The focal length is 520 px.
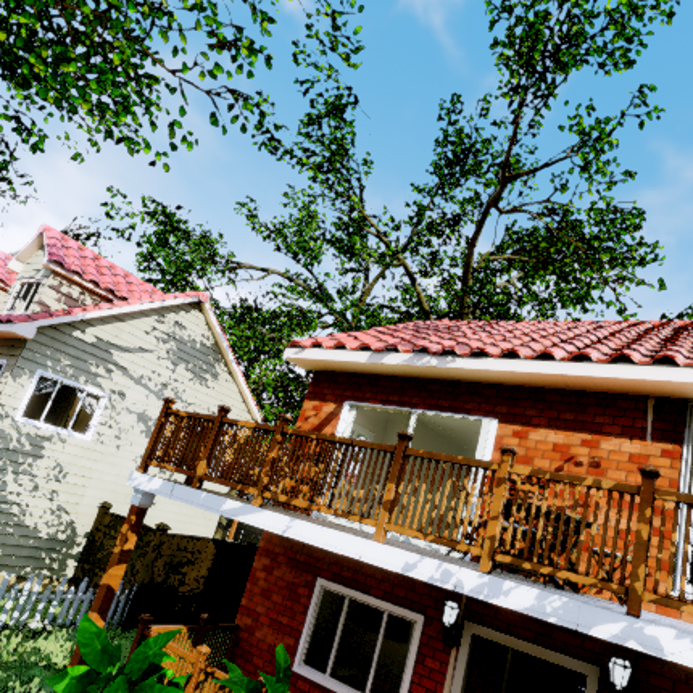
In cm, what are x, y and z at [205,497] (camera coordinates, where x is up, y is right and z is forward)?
(-185, -168, 631)

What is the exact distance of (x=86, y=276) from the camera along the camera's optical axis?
15.4m

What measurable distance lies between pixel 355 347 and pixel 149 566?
8.47m

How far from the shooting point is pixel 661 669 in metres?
5.37

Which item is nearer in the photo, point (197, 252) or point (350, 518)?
point (350, 518)

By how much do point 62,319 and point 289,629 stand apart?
1031 cm

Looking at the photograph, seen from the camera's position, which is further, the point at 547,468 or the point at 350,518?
the point at 547,468

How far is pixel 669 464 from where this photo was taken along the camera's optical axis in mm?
6166

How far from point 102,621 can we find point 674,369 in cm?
793

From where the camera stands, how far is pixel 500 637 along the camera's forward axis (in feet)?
21.1

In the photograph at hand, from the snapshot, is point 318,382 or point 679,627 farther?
point 318,382

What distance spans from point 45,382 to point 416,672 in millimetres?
12213

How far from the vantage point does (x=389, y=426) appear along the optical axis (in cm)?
1230

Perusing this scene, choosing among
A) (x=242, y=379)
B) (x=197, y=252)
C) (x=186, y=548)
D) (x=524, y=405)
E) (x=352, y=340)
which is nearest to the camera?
(x=524, y=405)

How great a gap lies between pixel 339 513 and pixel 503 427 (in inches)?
138

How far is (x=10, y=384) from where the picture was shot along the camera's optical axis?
13.6 m

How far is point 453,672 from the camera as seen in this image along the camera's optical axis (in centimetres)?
659

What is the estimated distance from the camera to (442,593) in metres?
7.12

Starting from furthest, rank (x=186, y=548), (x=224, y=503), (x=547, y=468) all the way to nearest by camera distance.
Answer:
(x=186, y=548)
(x=547, y=468)
(x=224, y=503)

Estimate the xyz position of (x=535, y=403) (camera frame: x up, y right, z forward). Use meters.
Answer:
(-0.88, 2.87, 7.51)

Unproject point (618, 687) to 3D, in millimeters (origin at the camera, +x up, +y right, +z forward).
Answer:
(-3841, 3057, 5332)

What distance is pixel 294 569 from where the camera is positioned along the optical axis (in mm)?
8709

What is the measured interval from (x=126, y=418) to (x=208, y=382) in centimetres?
304
